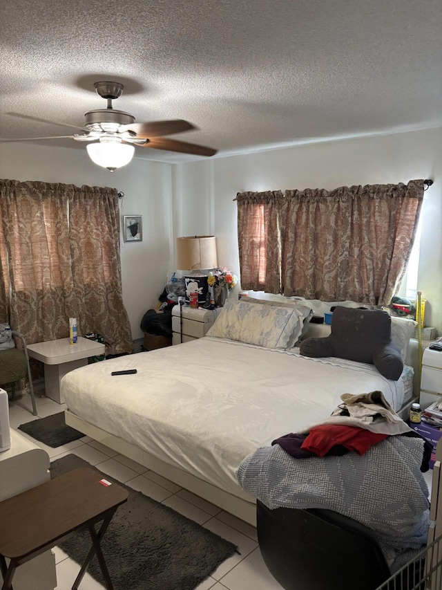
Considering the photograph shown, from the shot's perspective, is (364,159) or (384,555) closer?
(384,555)

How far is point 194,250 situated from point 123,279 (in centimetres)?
101

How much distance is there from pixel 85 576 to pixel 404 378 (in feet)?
8.48

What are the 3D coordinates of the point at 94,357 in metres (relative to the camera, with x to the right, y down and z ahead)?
(-1.37, 0.68, 4.89)

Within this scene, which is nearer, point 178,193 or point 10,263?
point 10,263

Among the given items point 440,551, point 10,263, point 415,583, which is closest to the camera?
point 440,551

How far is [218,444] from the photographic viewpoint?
2404 millimetres

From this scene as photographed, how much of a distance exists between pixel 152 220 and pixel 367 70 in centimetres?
378

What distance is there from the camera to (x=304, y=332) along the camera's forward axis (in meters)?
4.24

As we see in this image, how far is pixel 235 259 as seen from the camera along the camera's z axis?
5.25 metres

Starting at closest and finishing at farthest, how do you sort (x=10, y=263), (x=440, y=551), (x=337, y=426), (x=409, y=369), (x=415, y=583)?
(x=440, y=551), (x=415, y=583), (x=337, y=426), (x=409, y=369), (x=10, y=263)

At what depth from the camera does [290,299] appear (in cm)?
472

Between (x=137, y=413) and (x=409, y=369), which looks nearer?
(x=137, y=413)

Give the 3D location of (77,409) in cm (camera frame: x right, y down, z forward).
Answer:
(-106, 85, 333)

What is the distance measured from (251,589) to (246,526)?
0.44m

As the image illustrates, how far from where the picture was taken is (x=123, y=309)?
5.24 metres

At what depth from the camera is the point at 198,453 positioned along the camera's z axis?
248cm

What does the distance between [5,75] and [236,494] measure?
2.42 metres

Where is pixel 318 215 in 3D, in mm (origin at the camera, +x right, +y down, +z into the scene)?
(943, -772, 4395)

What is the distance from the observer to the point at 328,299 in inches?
172

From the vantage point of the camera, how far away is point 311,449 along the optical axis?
6.38ft

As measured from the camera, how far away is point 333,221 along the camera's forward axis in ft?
14.0

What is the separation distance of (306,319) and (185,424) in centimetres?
198
